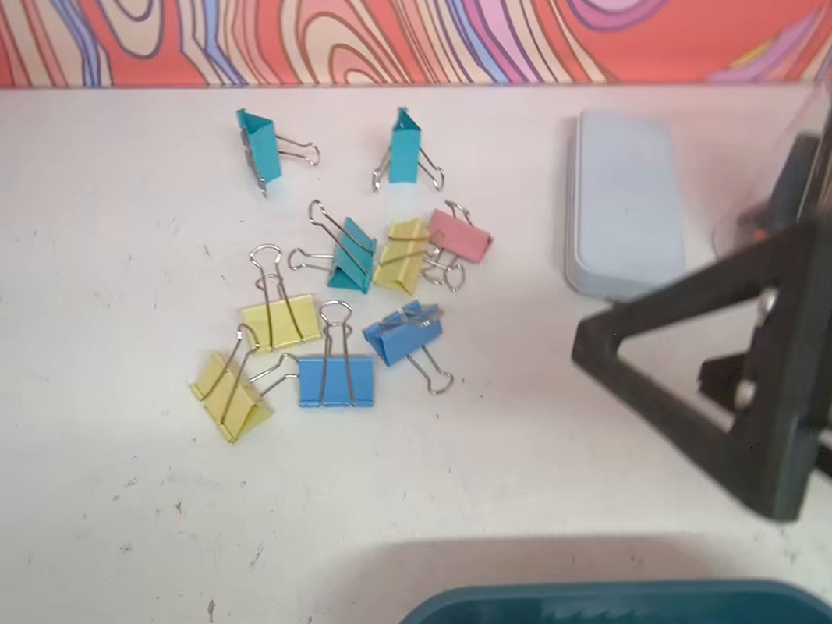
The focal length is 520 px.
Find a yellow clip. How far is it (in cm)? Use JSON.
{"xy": [404, 257], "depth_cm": 40.3}
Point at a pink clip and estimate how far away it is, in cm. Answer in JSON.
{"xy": [455, 234], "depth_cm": 42.7}
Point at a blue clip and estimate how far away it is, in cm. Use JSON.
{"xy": [404, 156], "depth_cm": 46.0}
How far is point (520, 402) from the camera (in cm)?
37.7
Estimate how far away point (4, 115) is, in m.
0.490
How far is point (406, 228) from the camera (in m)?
0.411
